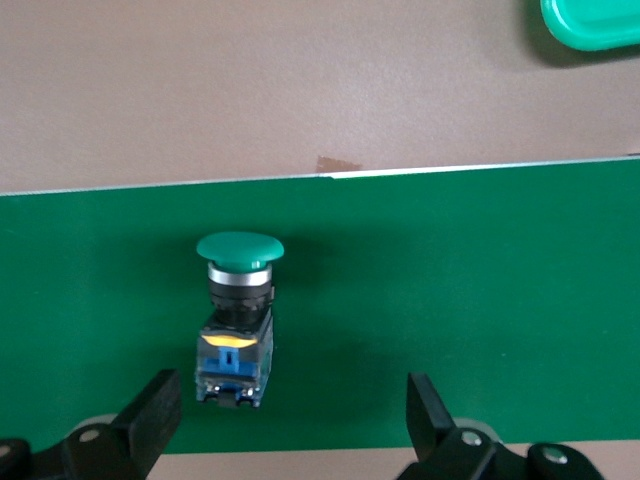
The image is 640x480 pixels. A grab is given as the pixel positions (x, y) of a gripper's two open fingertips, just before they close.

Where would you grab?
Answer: [[193, 304], [297, 311]]

